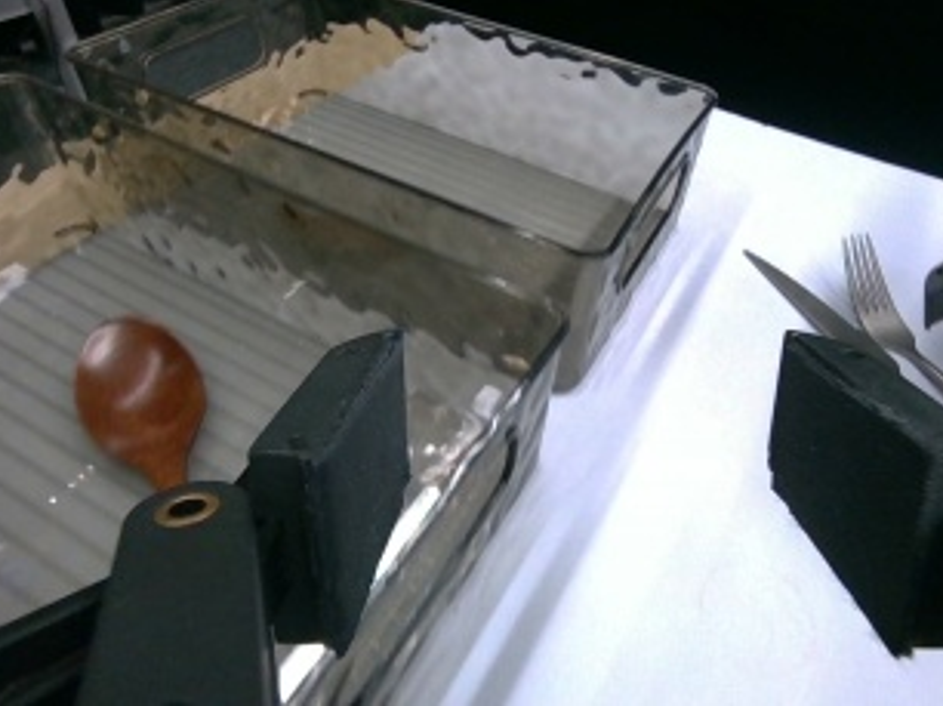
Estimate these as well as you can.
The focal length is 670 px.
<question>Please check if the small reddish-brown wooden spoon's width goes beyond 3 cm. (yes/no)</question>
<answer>Yes</answer>
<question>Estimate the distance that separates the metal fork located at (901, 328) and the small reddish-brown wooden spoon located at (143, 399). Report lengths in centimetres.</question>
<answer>Looks like 33 cm.</answer>
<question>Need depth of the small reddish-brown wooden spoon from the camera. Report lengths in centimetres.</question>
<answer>Close to 24 cm.</answer>
